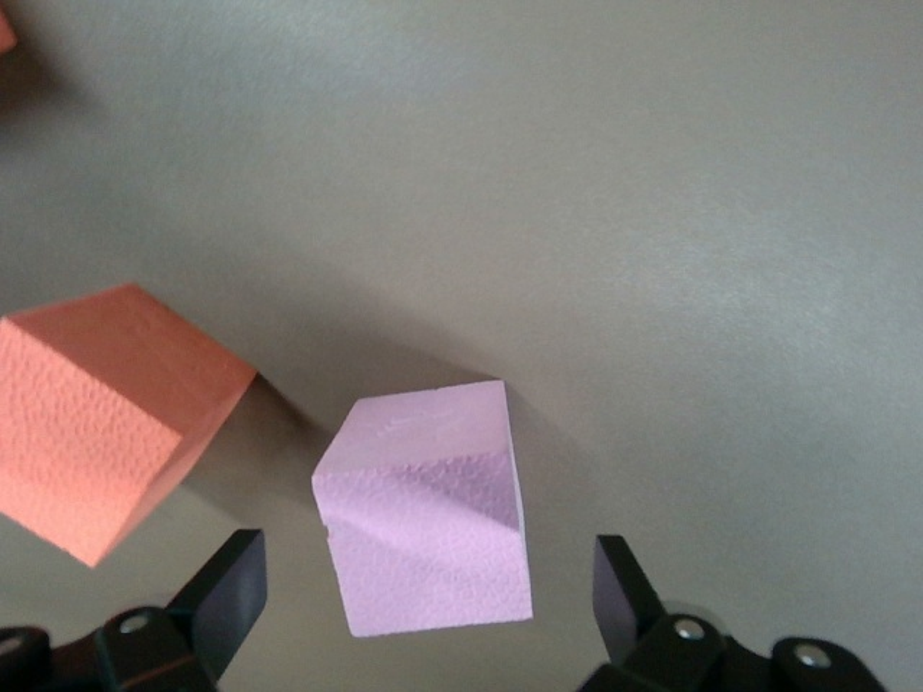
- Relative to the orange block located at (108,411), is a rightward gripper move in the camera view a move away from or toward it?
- Away from.
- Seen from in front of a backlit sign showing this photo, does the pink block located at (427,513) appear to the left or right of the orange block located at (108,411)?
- Right.
